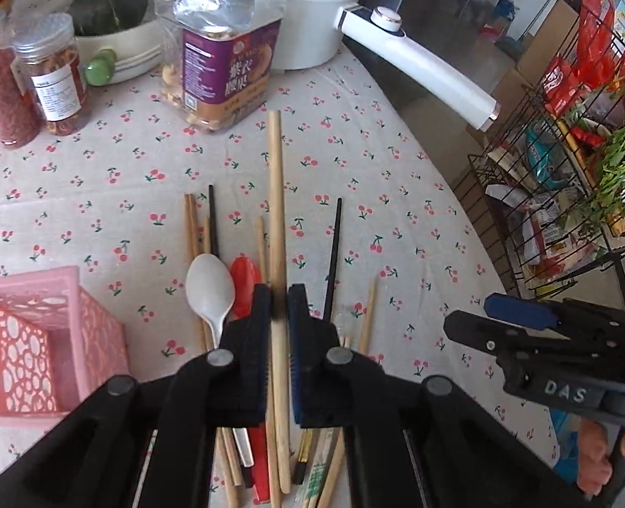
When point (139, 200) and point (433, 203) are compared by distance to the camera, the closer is point (139, 200).
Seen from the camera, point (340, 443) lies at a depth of 208 mm.
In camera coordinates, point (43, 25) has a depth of 148 mm.
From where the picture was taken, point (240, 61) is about 231 mm away.
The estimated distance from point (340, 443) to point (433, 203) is 255 mm.
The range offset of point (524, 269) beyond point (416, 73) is 161 mm.
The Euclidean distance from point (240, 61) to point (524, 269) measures 511 mm.
